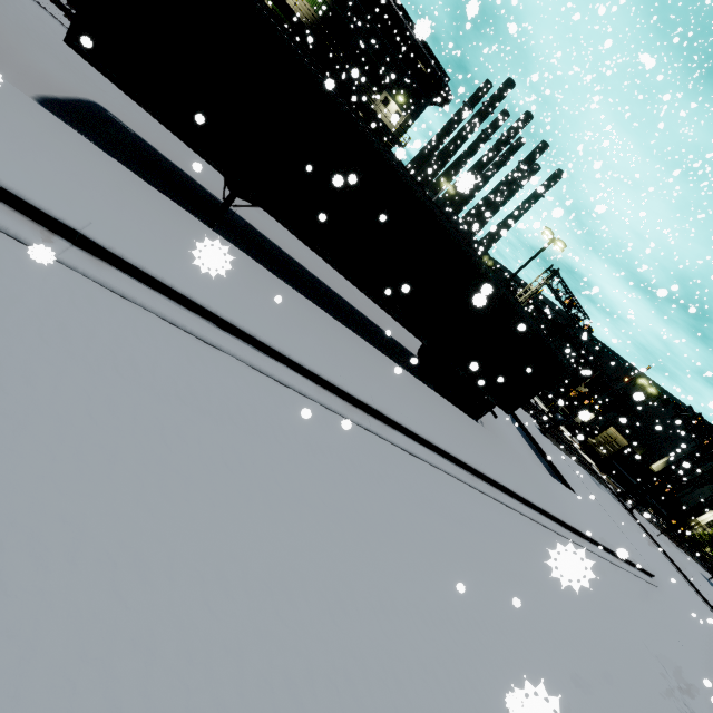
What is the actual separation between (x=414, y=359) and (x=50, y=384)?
4.73 metres

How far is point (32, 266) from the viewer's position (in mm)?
3645

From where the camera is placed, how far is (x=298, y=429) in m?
4.98

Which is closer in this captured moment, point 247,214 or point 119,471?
point 119,471

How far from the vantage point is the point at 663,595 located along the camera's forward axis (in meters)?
16.3

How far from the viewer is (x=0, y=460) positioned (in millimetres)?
2367

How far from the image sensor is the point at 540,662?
5.32 metres

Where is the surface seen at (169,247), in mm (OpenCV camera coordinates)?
(-2811, -1637, 5371)

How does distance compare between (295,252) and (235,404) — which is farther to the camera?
(295,252)

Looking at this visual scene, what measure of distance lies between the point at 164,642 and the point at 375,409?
4816 millimetres

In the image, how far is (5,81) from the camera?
5281mm

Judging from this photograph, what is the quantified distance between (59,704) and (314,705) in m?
1.72

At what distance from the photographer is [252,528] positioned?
3.38m

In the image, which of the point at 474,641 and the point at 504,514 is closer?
the point at 474,641

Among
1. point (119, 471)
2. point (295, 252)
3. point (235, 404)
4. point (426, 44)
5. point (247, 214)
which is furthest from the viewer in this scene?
point (426, 44)

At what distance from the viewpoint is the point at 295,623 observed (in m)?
3.04

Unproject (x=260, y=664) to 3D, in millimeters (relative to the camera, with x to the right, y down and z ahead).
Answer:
(-712, 2275, 2633)

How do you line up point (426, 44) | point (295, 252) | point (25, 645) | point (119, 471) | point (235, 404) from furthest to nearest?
point (426, 44)
point (295, 252)
point (235, 404)
point (119, 471)
point (25, 645)

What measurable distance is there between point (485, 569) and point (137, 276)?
275 inches

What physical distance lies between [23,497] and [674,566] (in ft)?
131

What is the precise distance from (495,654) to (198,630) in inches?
164

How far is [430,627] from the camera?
13.6 ft

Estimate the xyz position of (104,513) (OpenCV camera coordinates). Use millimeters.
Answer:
(-1835, 1138, 2592)
